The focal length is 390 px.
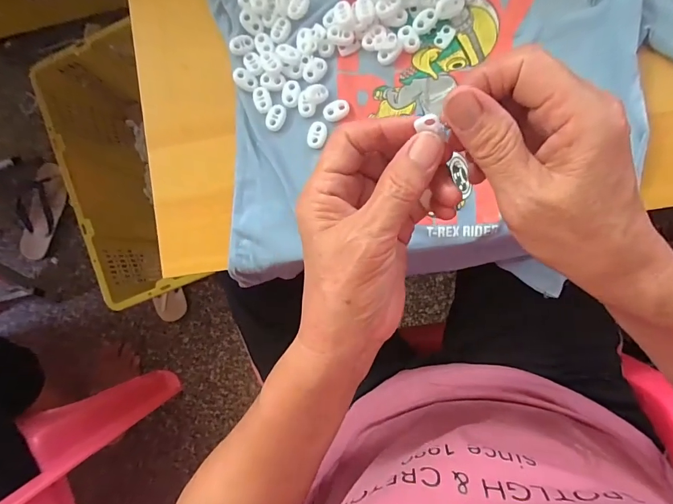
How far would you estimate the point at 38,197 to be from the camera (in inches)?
36.19

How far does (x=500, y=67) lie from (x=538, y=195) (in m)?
0.061

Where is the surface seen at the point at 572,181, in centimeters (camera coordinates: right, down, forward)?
(10.3, -3.1, 16.8)

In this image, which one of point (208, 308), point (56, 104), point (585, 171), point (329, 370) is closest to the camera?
point (585, 171)

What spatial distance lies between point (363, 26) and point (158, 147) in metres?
0.211

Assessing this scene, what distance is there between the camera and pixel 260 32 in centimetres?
33.7

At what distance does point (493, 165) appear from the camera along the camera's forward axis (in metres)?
0.181

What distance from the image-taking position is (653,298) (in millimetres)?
184

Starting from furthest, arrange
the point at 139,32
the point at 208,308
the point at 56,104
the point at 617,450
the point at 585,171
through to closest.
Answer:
the point at 208,308
the point at 56,104
the point at 139,32
the point at 617,450
the point at 585,171

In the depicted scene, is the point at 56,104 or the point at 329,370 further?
the point at 56,104

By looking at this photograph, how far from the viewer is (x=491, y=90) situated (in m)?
0.182

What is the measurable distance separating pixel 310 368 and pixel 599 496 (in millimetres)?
167

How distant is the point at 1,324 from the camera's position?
0.964m

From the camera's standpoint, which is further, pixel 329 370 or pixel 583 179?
pixel 329 370

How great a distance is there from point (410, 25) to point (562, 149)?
208 mm

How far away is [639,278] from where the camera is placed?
0.181 m

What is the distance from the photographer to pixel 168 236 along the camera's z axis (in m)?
0.359

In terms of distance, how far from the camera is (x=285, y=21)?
332 mm

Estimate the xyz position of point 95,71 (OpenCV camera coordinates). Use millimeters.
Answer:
(-434, -325, 696)

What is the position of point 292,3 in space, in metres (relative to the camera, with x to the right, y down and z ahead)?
(-0.037, -0.208, 0.323)

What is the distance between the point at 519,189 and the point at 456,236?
0.142 m

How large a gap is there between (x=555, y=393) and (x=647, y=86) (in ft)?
0.869
